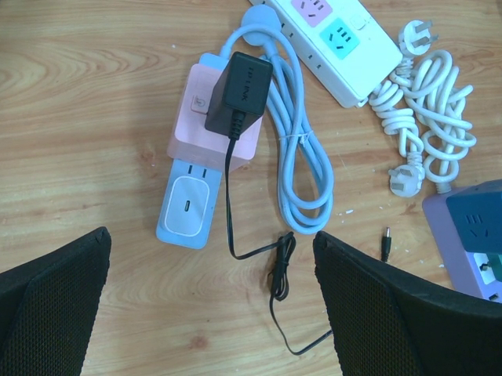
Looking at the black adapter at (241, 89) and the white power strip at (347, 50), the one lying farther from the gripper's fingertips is the white power strip.
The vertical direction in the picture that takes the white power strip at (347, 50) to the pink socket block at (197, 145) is down.
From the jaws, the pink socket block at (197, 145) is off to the left as seen in the photo.
